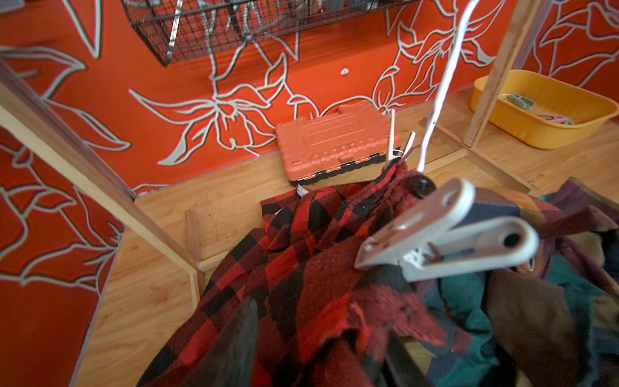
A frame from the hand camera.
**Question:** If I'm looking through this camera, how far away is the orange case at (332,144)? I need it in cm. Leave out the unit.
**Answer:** 48.5

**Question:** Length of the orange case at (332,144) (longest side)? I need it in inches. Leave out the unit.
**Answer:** 10.1

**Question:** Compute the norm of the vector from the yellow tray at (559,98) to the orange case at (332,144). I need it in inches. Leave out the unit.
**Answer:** 21.9

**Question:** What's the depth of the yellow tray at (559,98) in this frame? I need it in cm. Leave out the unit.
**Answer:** 51.6

